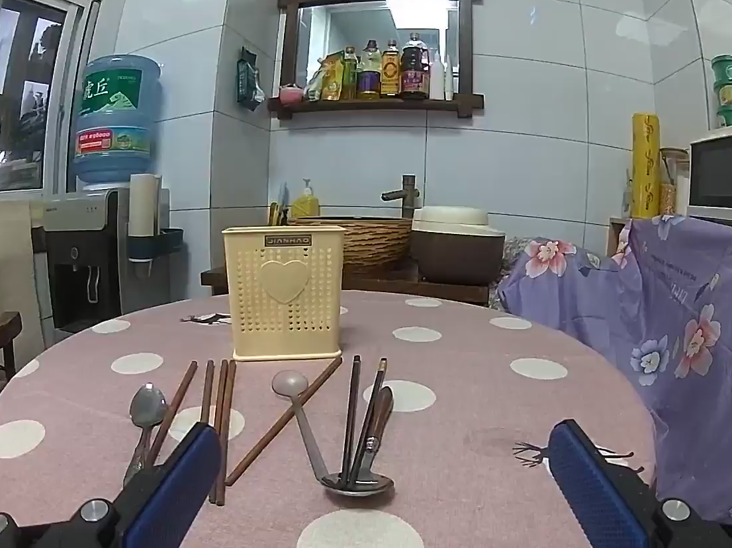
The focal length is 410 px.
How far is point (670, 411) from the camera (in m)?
0.696
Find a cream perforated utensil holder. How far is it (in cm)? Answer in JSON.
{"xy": [284, 274], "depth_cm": 44.9}
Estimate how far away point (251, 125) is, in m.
1.268
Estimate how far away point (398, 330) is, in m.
0.607
